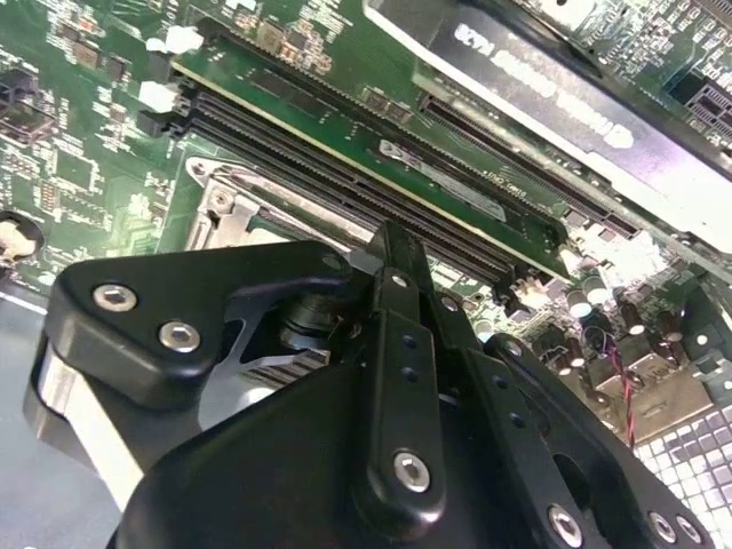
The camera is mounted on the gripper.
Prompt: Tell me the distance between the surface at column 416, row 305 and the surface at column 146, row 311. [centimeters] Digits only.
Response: 6.3

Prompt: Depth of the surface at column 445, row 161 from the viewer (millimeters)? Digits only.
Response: 157

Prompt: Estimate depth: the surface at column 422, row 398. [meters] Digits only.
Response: 0.077

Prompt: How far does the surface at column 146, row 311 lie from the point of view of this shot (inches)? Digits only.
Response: 2.8

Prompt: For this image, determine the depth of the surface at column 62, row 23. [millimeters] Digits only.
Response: 146

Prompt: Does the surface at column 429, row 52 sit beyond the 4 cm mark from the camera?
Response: yes

